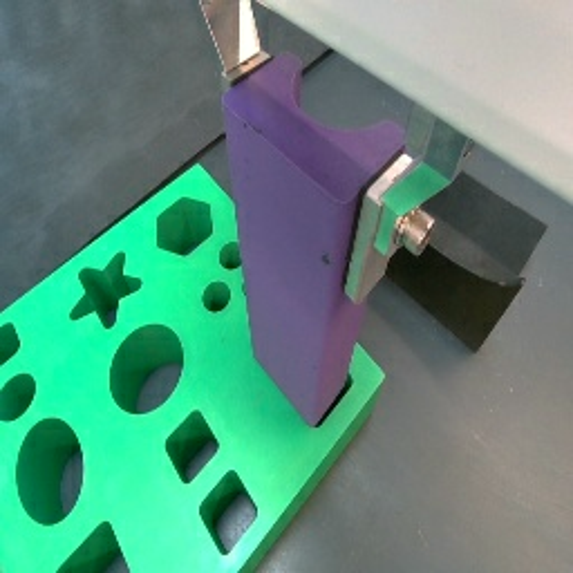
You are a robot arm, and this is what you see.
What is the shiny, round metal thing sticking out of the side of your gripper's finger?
A bolt head
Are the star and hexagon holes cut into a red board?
No, the board is green.
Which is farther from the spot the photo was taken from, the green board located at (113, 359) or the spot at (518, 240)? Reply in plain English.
The spot at (518, 240) is more distant.
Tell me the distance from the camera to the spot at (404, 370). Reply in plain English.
The spot at (404, 370) sits about 29 centimeters away.
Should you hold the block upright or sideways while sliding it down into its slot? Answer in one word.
Upright
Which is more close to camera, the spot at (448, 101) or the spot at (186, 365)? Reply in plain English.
the spot at (448, 101)
